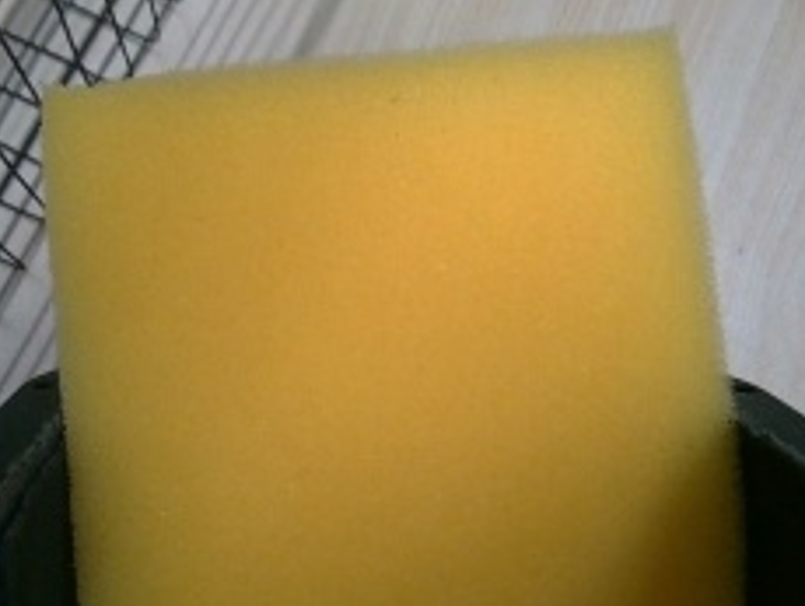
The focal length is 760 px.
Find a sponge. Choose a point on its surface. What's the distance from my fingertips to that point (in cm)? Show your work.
Where the fingertips would meet: at (380, 408), depth ~ 11.4 cm
Sponge: at (379, 411), depth ~ 7.6 cm
Forward = object depth - fingertip depth = 7.6 - 11.4 = -3.8 cm
Right of the fingertips ~ -0.3 cm
Down from the fingertips ~ -0.2 cm
Distance = sqrt(forward**2 + right**2 + down**2) = sqrt((-3.8)**2 + (-0.3)**2 + (-0.2)**2) = 3.8 cm
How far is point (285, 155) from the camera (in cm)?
7.7
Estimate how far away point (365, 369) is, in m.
0.076
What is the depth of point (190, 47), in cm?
19.1
